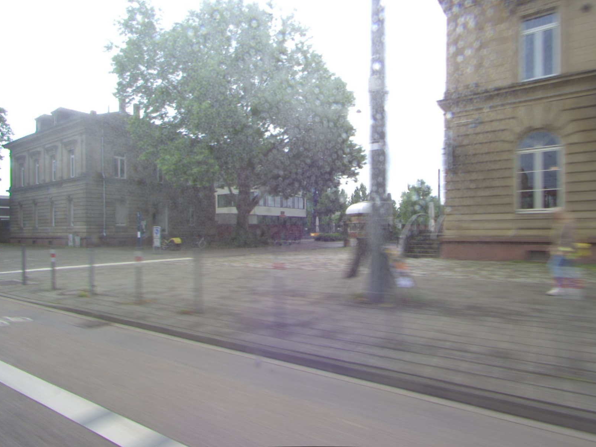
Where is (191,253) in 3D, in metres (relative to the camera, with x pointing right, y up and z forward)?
(-7.07, -1.93, 24.58)

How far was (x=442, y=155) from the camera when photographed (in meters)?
13.8

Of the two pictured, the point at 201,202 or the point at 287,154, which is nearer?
the point at 287,154

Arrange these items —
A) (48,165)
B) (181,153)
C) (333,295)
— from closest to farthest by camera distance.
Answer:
(333,295) < (181,153) < (48,165)

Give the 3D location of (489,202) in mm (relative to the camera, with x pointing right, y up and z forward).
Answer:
(6913, 729, 12918)

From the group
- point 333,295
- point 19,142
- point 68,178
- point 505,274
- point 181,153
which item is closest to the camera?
point 333,295

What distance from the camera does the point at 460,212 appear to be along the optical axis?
13520mm

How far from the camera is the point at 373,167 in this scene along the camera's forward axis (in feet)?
22.4

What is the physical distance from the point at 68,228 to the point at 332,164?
2286 centimetres

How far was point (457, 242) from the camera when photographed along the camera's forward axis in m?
13.5

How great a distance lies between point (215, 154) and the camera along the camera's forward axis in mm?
27646

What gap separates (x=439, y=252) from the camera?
14.5 metres

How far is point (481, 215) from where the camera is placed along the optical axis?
1312 centimetres

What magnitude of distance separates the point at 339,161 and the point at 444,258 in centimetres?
2032

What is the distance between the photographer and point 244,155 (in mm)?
27541

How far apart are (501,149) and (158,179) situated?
31.6 meters

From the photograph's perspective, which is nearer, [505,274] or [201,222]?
[505,274]

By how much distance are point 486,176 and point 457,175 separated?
3.38 feet

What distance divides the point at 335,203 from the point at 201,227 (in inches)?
667

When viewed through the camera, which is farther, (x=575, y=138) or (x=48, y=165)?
(x=48, y=165)

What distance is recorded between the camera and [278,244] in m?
36.9

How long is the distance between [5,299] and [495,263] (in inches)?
547

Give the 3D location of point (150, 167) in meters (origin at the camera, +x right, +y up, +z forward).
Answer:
(-13.38, 4.87, 33.98)
